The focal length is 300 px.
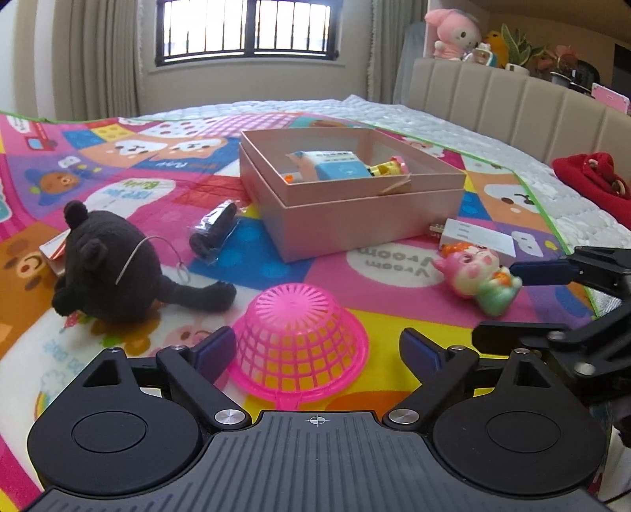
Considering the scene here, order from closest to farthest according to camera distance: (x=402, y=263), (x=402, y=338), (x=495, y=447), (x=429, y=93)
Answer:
(x=495, y=447), (x=402, y=338), (x=402, y=263), (x=429, y=93)

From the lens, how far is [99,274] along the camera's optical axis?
133mm

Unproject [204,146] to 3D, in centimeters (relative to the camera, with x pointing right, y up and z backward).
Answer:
(-21.6, 22.0, -51.2)

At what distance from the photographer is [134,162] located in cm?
44.5

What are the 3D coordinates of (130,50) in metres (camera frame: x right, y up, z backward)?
(-1.165, 1.323, -1.212)

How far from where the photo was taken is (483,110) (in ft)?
3.349

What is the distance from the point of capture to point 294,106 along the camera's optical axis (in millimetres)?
1021

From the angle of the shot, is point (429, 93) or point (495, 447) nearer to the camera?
point (495, 447)

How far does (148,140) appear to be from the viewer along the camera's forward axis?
0.566m

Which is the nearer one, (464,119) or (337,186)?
(337,186)

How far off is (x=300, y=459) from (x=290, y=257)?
0.629 ft

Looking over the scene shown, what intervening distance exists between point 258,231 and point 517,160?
0.858 m

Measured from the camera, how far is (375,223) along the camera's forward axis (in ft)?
0.811

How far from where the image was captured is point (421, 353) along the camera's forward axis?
11.6cm

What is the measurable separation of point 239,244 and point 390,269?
131 millimetres

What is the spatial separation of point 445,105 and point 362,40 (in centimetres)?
117.9

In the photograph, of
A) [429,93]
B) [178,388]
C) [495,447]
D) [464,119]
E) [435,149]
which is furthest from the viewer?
[429,93]

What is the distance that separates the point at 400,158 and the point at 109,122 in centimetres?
74.9

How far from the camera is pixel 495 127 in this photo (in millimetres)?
992

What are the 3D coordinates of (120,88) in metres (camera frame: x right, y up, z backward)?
(-1.239, 1.094, -1.323)

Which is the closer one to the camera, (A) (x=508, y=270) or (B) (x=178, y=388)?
(B) (x=178, y=388)

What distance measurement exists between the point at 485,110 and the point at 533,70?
1.507ft

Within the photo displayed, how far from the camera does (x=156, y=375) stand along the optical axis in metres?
0.082
